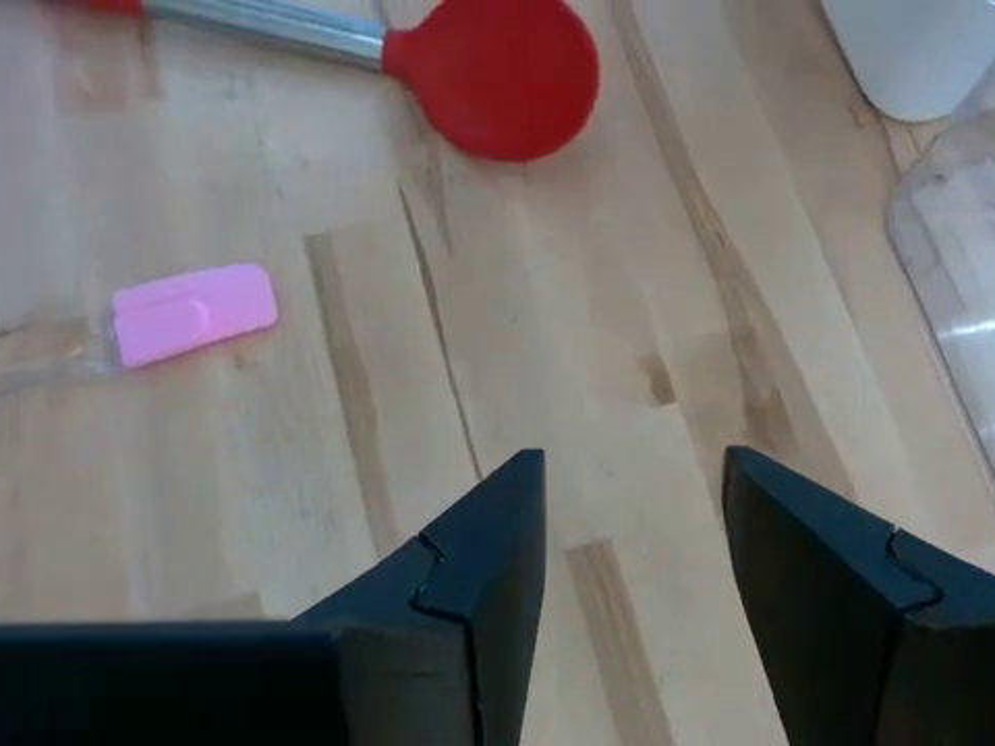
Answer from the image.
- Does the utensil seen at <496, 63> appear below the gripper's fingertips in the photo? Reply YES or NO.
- NO
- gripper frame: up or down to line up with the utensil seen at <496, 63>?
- up
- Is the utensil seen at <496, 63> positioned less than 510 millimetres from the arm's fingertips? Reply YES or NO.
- YES
